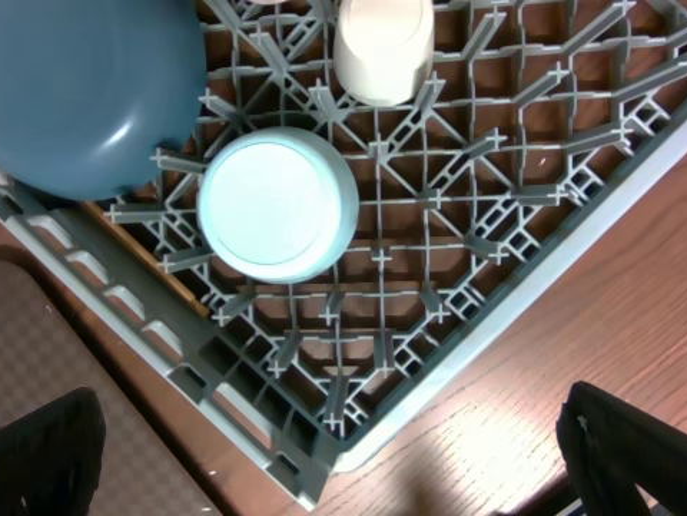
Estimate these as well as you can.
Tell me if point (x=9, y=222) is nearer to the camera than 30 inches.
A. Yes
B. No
A.

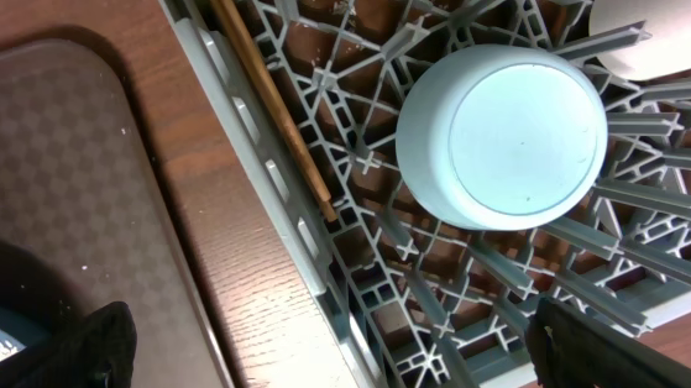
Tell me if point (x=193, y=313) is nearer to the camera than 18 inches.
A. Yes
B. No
A.

